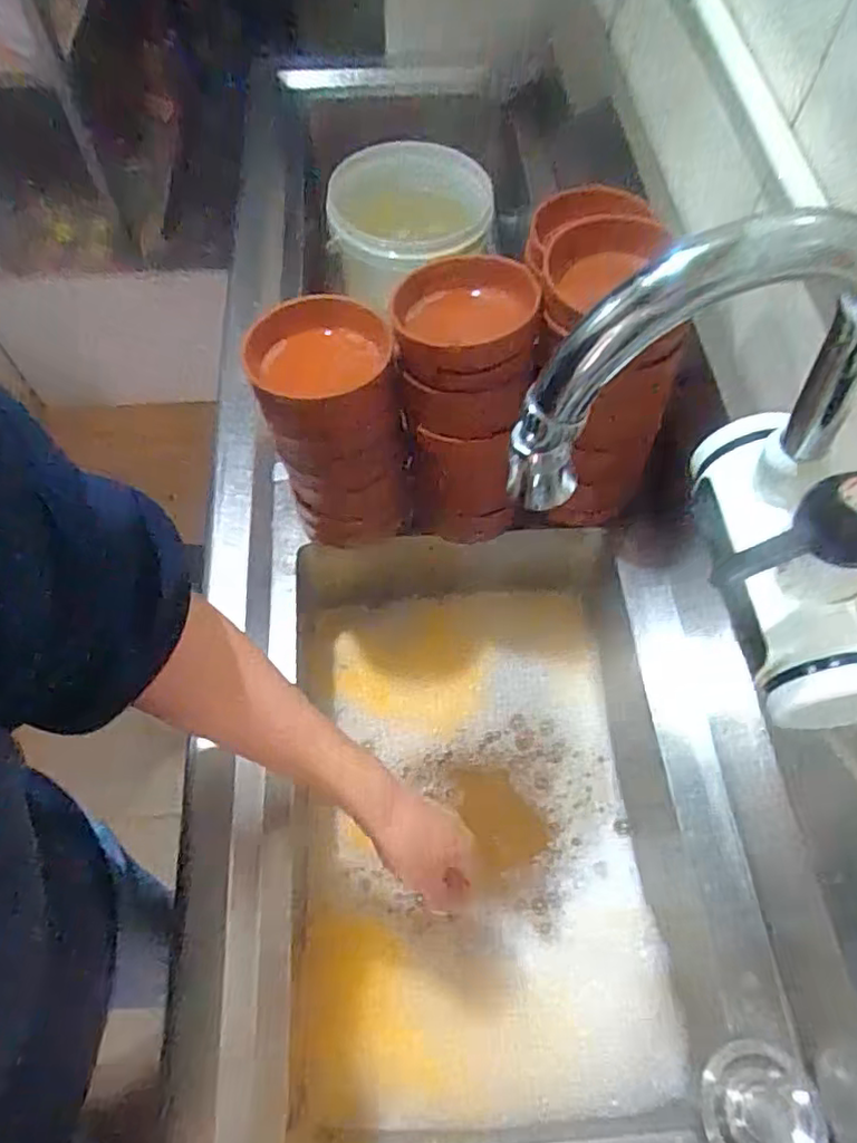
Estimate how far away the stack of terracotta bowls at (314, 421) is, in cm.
61.3
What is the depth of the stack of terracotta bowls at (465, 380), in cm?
60.2
